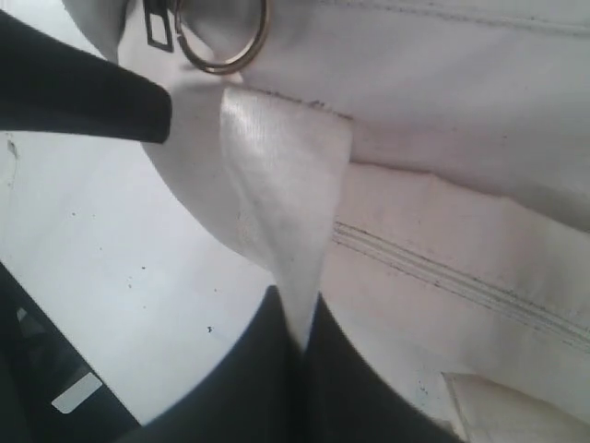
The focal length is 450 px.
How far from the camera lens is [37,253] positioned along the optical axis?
338 mm

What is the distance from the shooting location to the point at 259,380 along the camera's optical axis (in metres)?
0.075

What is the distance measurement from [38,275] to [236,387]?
12.55 inches

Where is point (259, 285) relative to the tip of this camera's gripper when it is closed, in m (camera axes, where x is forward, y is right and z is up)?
(0.157, -0.020, -0.019)

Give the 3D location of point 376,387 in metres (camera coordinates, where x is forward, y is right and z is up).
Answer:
(0.075, 0.014, -0.030)

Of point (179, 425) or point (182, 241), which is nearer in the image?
point (179, 425)

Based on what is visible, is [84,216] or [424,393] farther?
[84,216]

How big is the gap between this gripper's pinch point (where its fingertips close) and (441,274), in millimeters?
107

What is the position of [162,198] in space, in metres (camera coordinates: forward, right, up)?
(0.305, -0.088, 0.002)

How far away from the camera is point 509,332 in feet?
0.646

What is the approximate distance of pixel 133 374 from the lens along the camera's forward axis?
11.92 inches

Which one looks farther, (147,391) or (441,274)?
(147,391)

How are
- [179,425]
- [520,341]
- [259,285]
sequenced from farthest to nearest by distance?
[259,285]
[520,341]
[179,425]

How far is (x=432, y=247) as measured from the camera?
0.205 metres

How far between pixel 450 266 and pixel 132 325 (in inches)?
8.35

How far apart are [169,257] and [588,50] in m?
0.252

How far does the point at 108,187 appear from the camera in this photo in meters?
0.320

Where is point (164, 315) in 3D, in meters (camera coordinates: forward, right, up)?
(0.298, -0.084, -0.073)

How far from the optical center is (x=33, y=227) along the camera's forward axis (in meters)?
0.341

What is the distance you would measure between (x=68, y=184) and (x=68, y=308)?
0.089 m

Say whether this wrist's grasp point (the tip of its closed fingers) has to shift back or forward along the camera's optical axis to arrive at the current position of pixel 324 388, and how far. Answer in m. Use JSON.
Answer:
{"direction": "back", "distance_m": 0.047}

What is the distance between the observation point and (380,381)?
7.8 centimetres

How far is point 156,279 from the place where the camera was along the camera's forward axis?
30.2 cm

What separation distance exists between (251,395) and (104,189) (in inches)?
11.18

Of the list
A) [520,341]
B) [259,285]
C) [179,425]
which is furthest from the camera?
[259,285]

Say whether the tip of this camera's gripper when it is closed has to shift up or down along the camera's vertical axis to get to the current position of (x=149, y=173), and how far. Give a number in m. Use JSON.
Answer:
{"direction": "up", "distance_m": 0.051}

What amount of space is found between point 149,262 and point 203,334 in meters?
0.061
